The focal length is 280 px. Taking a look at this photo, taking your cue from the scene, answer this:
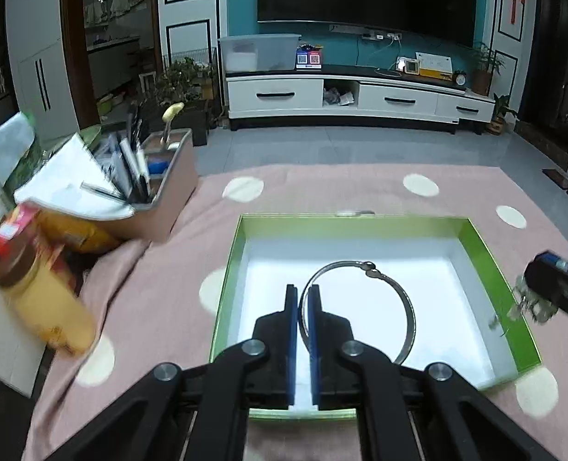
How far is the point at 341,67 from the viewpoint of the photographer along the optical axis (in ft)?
5.545

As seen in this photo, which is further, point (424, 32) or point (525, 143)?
point (525, 143)

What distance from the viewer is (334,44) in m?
1.679

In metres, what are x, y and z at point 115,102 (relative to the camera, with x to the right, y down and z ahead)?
(-2.000, -1.464, 2.641)

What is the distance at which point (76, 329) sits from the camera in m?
0.234

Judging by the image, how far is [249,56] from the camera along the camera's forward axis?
1.473 m

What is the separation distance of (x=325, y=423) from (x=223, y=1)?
2133mm

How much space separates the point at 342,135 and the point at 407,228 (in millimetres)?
1545

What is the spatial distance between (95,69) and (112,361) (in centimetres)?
309.4

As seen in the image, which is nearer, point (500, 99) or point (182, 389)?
point (182, 389)

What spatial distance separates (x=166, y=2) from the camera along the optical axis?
4.427 ft

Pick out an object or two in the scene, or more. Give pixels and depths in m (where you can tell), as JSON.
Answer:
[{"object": "shallow green cardboard box", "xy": [484, 250], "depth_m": 0.257}, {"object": "thin silver metal bangle", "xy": [397, 291]}]

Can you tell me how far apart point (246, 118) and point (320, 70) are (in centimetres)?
57.5

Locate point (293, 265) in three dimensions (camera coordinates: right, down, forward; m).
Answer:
(0.012, 0.043, 0.344)

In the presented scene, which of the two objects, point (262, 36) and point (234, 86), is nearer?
point (262, 36)

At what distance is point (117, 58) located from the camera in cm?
240.9

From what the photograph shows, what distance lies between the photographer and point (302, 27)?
1585 mm

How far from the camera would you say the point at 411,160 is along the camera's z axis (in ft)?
4.871
